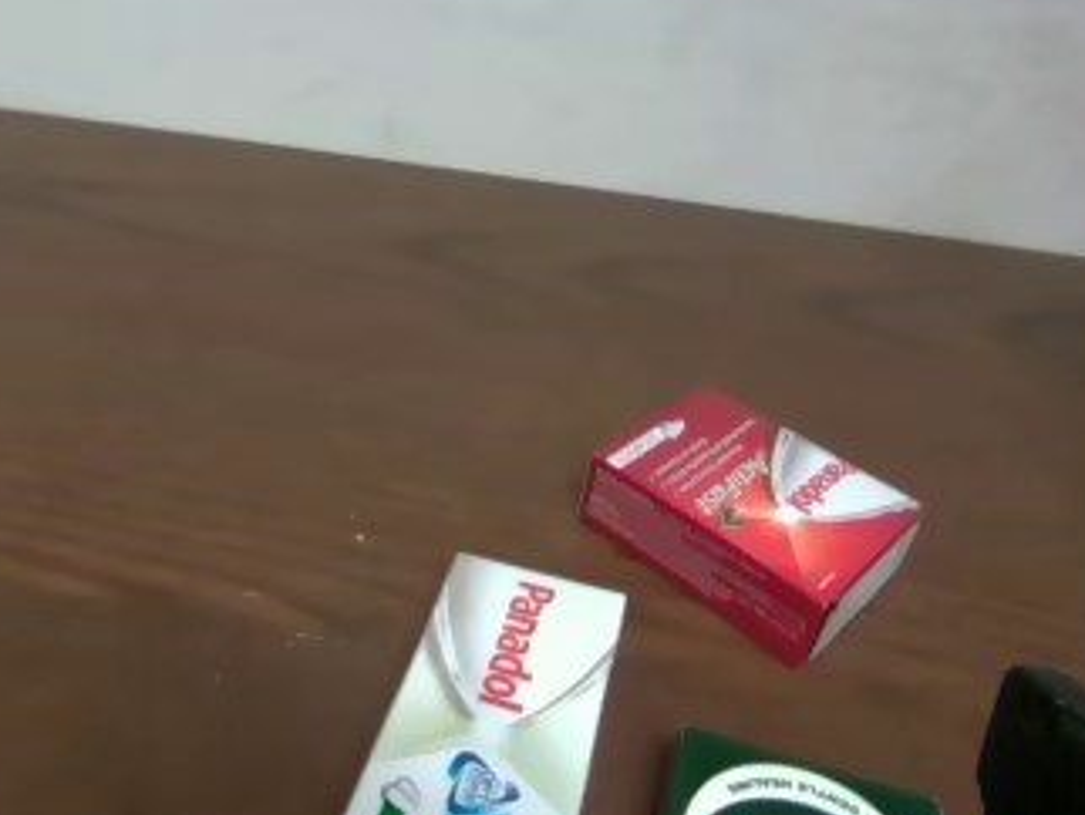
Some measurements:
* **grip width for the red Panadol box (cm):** 9
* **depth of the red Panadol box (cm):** 34
